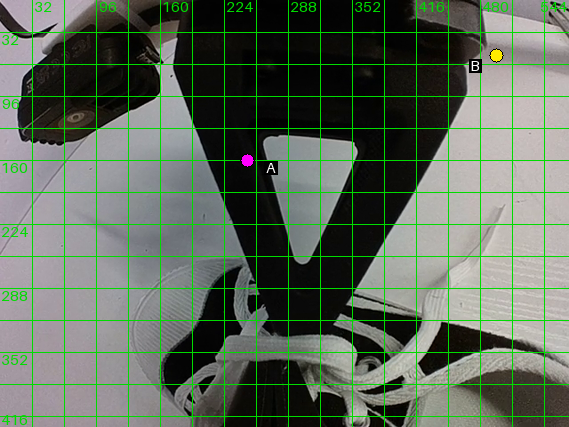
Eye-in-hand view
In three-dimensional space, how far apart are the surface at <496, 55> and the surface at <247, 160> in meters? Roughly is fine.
~0.38 m
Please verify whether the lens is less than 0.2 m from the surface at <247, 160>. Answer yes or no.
Yes
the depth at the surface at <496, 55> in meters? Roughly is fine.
~0.27 m
